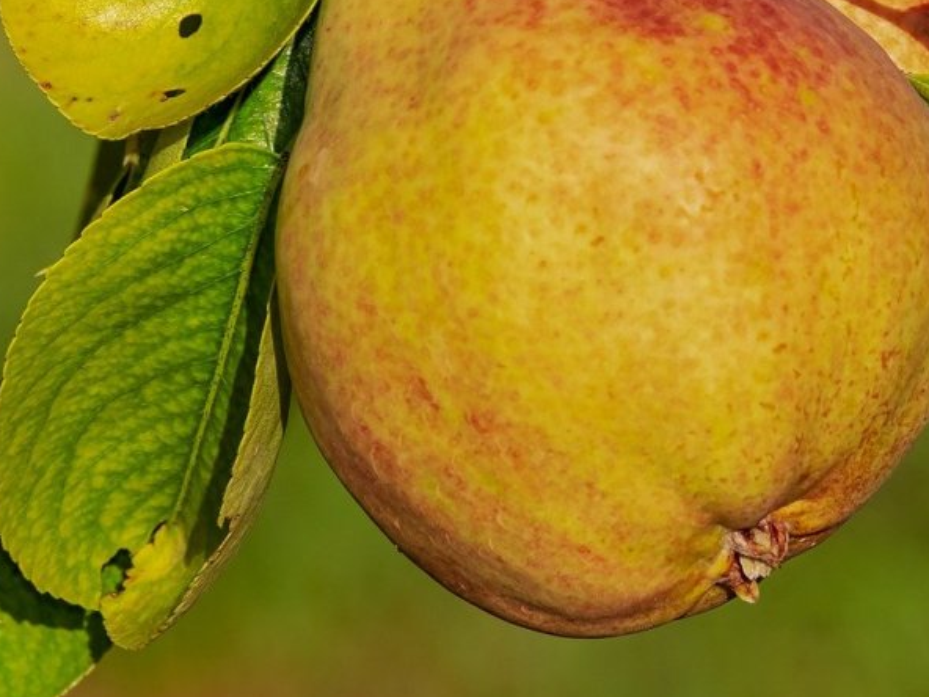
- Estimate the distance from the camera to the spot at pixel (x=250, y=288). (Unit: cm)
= 37.2
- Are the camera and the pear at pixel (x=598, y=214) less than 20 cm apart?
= No.
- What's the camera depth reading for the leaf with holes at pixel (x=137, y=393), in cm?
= 36.8
